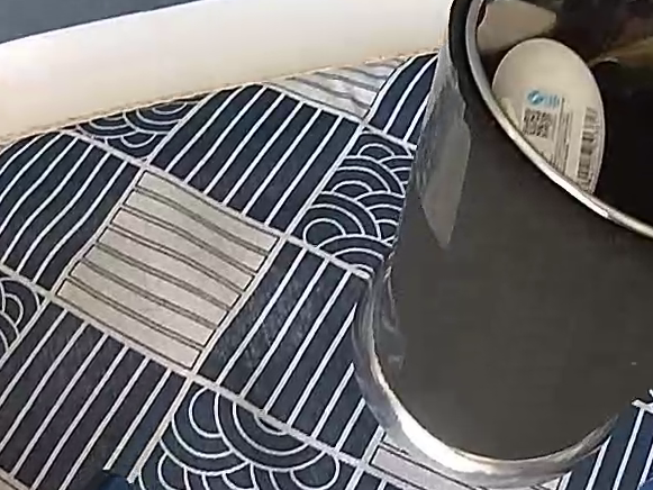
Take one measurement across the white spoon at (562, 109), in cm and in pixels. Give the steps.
Physical span ~ 4.0 cm
Edges: (510, 51), (602, 153)
Span in the image = sqrt((602 - 510)**2 + (153 - 51)**2) = 137 px
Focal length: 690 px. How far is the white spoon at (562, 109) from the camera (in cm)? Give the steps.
Depth = focal length * physical span / span in the image = 690 * 4.0 / 137 = 20.1 cm
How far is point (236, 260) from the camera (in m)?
0.289
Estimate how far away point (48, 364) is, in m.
0.257
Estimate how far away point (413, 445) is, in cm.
25.8
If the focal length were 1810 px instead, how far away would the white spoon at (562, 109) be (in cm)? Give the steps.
Depth = focal length * physical span / span in the image = 1810 * 4.0 / 137 = 52.8 cm
